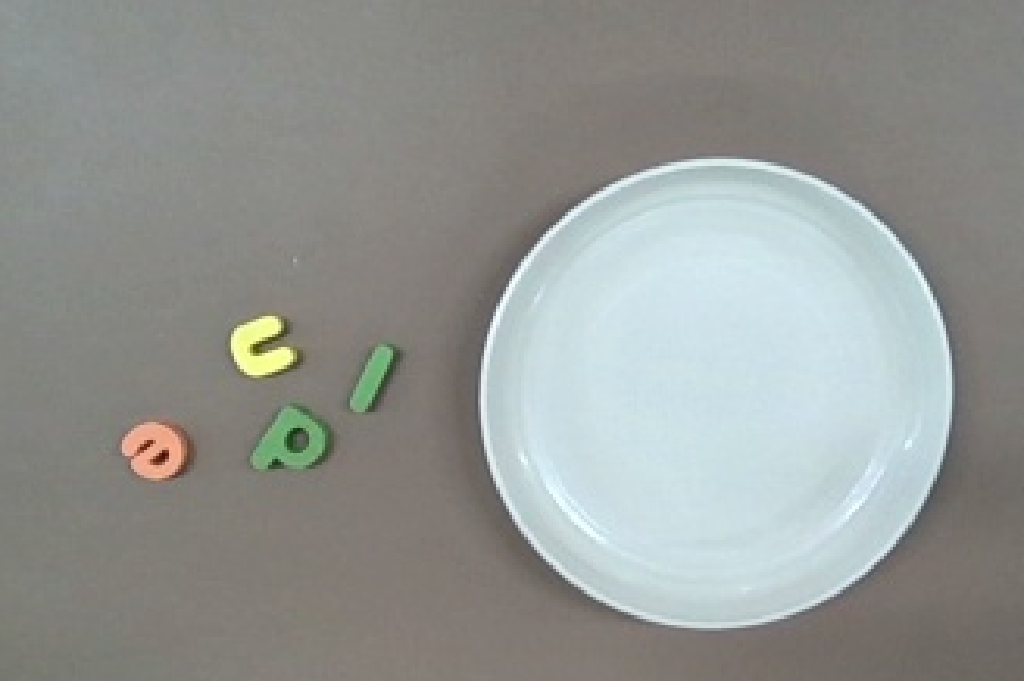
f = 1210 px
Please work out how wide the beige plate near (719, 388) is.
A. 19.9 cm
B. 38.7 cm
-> A. 19.9 cm
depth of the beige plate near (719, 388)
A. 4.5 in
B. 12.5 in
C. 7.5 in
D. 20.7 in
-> D. 20.7 in
